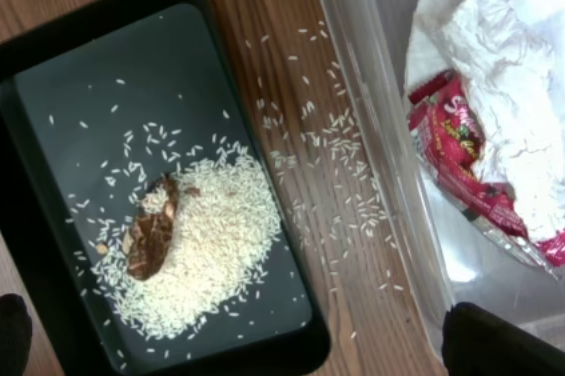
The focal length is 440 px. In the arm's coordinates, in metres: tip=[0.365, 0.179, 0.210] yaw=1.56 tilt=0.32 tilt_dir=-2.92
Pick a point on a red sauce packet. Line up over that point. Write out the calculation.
Red sauce packet: pixel (446, 132)
Going straight down, the gripper lands at: (262, 173)
Gap right in the picture ≈ 0.113 m
Gap up in the picture ≈ 0.031 m
Picture right, in the arm's axes = (cos(yaw), sin(yaw)) = (cos(1.56), sin(1.56)) = (0.011, 1.000)
Picture up, in the arm's axes = (-sin(yaw), cos(yaw)) = (-1.000, 0.011)
Move = gap right × picture right + gap up × picture up = 0.113 × (0.011, 1.000) + 0.031 × (-1.000, 0.011) = (-0.030, 0.113) m
Goal = tip + move = (0.365, 0.179) + (-0.030, 0.113) = (0.335, 0.292) m
Distance to move = √((-0.030)² + 0.113²) = 0.117 m
Lined up before moving (within 0.02 m)? 0.117 ≥ 0.02, so no
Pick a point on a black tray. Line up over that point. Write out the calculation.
Black tray: pixel (140, 39)
Going straight down, the gripper lands at: (262, 173)
Gap right in the picture ≈ -0.084 m
Gap up in the picture ≈ 0.091 m
Picture right, in the arm's axes = (cos(yaw), sin(yaw)) = (cos(1.56), sin(1.56)) = (0.011, 1.000)
Picture up, in the arm's axes = (-sin(yaw), cos(yaw)) = (-1.000, 0.011)
Move = gap right × picture right + gap up × picture up = -0.084 × (0.011, 1.000) + 0.091 × (-1.000, 0.011) = (-0.092, -0.083) m
Goal = tip + move = (0.365, 0.179) + (-0.092, -0.083) = (0.273, 0.096) m
Distance to move = √((-0.092)² + (-0.083)²) = 0.124 m
Lined up before moving (within 0.02 m)? 0.124 ≥ 0.02, so no
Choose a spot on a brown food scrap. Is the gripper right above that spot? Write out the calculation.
Brown food scrap: pixel (152, 224)
Going straight down, the gripper lands at: (262, 173)
Gap right in the picture ≈ -0.073 m
Gap up in the picture ≈ -0.035 m
Picture right, in the arm's axes = (cos(yaw), sin(yaw)) = (cos(1.56), sin(1.56)) = (0.011, 1.000)
Picture up, in the arm's axes = (-sin(yaw), cos(yaw)) = (-1.000, 0.011)
Move = gap right × picture right + gap up × picture up = -0.073 × (0.011, 1.000) + (-0.035) × (-1.000, 0.011) = (0.034, -0.073) m
Goal = tip + move = (0.365, 0.179) + (0.034, -0.073) = (0.399, 0.106) m
Distance to move = √(0.034² + (-0.073)²) = 0.081 m
Lined up (within 0.02 m)? 0.081 ≥ 0.02, so no
